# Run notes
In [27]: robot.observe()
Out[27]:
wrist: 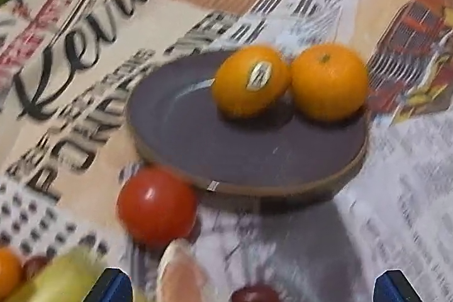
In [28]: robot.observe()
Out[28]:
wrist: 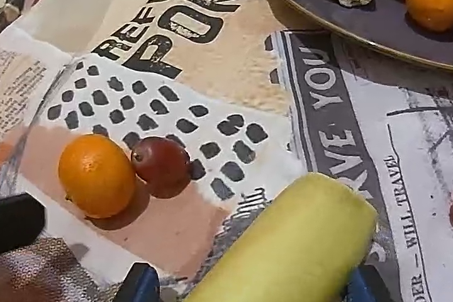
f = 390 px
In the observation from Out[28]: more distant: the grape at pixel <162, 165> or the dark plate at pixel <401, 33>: dark plate
